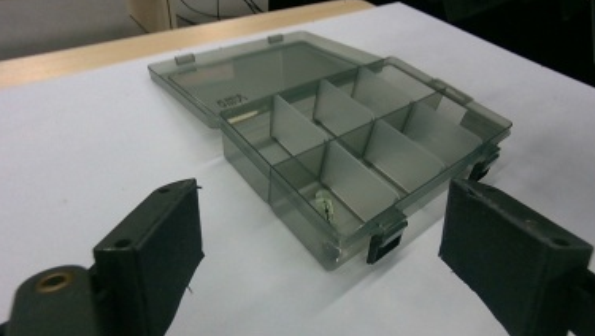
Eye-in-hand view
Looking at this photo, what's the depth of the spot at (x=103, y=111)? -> 0.296 meters
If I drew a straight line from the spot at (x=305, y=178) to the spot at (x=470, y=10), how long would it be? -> 0.150 meters
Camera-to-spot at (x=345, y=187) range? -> 0.240 meters
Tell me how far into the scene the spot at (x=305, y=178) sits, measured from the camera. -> 0.246 meters
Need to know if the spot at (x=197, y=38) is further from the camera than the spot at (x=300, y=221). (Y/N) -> Y
